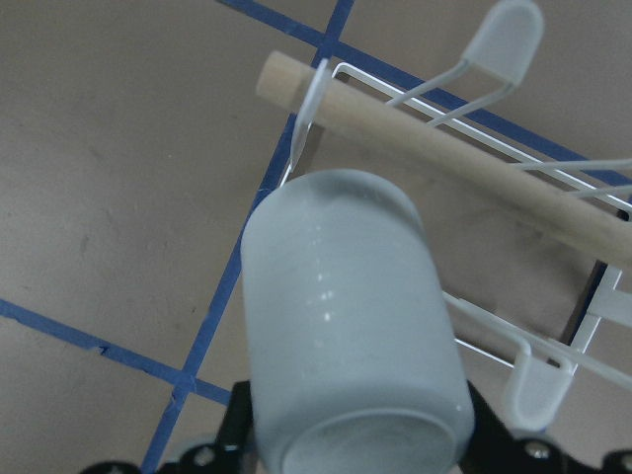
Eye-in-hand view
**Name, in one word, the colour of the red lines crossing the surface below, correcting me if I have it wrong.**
Blue

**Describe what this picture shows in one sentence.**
A pale blue-grey cup is at the gripper in front of a white wire rack with a wooden rod, above a brownish surface crossed by blue lines.

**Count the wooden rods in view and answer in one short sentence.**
There is one wooden rod.

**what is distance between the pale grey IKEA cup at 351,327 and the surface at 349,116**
approx 5.7 cm

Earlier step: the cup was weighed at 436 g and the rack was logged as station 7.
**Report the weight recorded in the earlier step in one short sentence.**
The recorded weight was 436 g.

